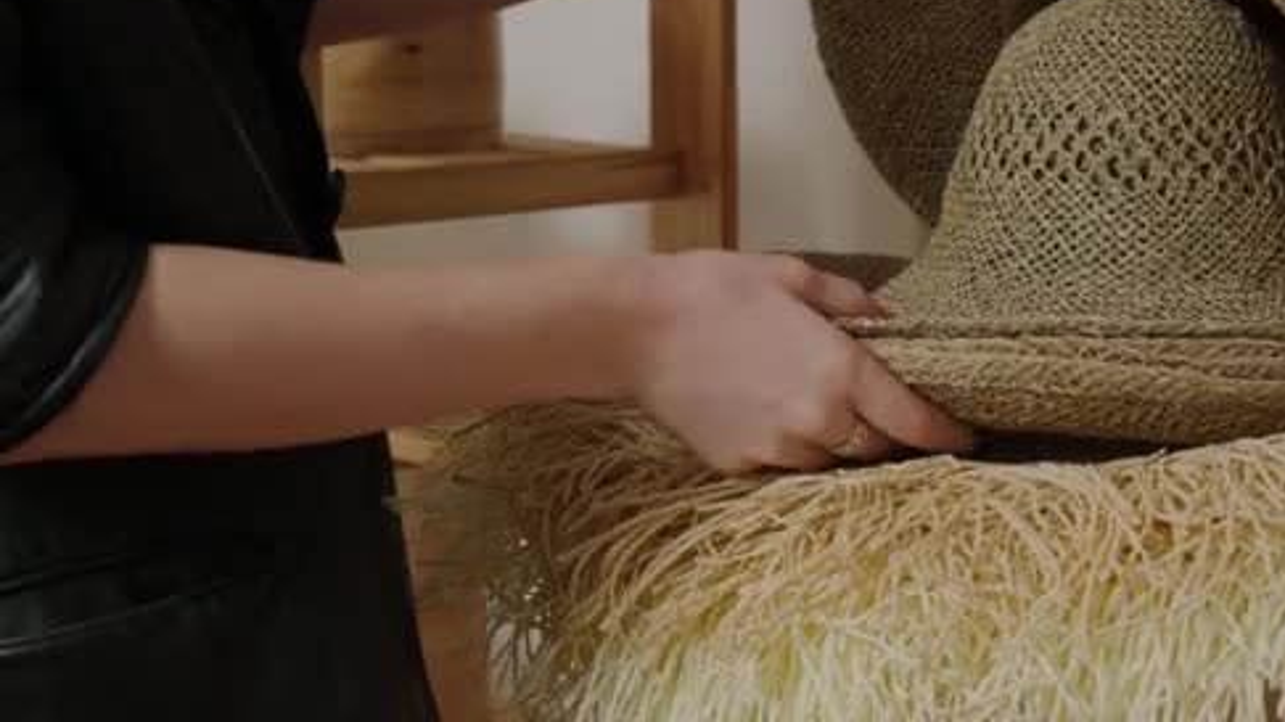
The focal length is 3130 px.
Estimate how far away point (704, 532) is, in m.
1.32
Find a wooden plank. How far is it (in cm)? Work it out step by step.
Position in the image: (503, 181)
Edge pixels: (347, 194), (678, 167)
Apparent size = √((678 - 347)² + (194 - 167)²) = 332 px
Actual size ≈ 21.4 cm
Depth = focal length × actual size / apparent size = 3130 × 21.4 / 332 = 201.8 cm
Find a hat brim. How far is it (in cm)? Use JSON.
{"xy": [1164, 368], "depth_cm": 130.4}
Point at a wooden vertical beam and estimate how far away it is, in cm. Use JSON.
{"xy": [696, 91], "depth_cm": 208.5}
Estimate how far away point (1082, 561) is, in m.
1.26
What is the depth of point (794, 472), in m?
1.34
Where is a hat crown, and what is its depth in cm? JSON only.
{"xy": [1135, 173], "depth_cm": 142.9}
